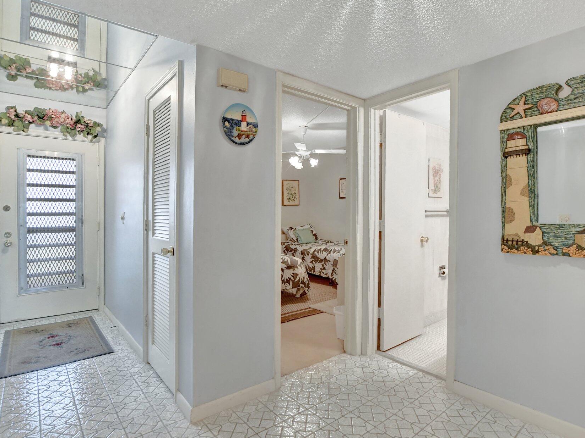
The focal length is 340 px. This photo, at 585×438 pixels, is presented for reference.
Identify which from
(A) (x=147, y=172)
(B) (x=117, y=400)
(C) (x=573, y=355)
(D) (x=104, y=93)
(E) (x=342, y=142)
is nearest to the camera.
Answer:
(C) (x=573, y=355)

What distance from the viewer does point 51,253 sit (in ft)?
12.6

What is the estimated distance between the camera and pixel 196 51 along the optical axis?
197 cm

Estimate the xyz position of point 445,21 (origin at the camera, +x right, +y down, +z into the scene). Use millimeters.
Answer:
(759, -976, 1689)

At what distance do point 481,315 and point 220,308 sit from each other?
162cm

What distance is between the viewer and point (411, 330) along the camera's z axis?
3189 millimetres

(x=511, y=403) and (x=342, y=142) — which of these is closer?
(x=511, y=403)

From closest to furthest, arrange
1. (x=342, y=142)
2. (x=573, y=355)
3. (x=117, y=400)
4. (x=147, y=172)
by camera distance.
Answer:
(x=573, y=355) < (x=117, y=400) < (x=147, y=172) < (x=342, y=142)

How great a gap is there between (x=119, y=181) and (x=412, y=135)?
286 centimetres

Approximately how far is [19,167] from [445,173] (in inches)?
180

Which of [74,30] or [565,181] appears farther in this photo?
[74,30]

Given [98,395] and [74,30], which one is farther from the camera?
[74,30]

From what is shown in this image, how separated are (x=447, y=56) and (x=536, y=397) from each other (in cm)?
203

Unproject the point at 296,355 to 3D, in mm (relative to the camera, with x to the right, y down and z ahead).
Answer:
(38, 1144, 2876)

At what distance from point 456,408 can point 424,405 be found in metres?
0.19

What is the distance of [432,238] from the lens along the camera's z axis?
3547 millimetres

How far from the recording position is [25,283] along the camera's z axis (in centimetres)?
371

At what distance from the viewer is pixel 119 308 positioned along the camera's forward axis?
3428 mm

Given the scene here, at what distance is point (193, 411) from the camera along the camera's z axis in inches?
76.7

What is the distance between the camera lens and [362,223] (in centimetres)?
290

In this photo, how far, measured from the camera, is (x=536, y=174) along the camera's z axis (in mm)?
1873

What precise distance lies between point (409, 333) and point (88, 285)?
141 inches

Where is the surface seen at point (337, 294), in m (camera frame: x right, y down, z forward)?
(0.59, 0.98, 4.44)
